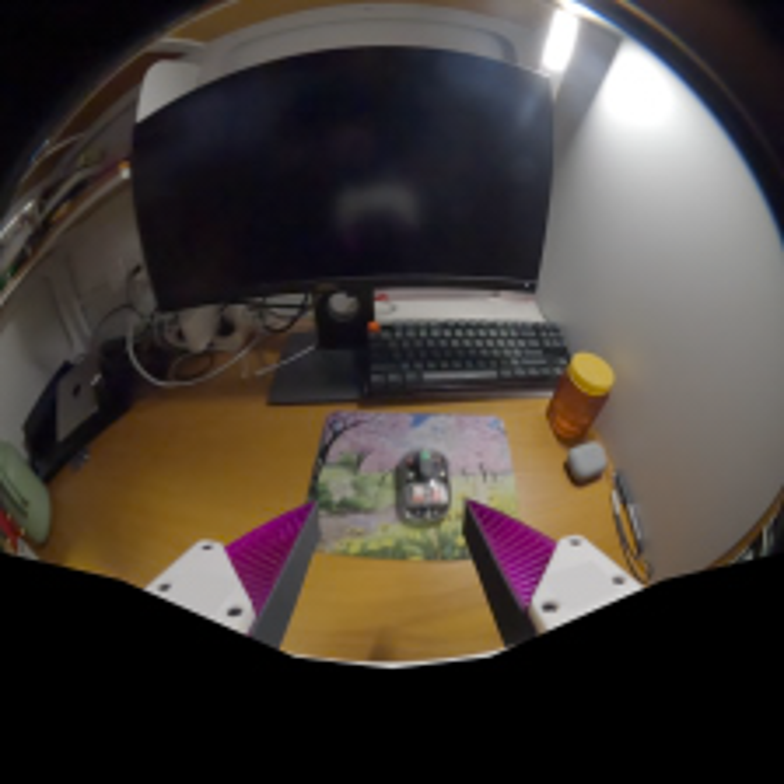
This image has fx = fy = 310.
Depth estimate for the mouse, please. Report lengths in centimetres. Approximately 34 centimeters.
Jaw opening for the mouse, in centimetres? Approximately 6 centimeters.
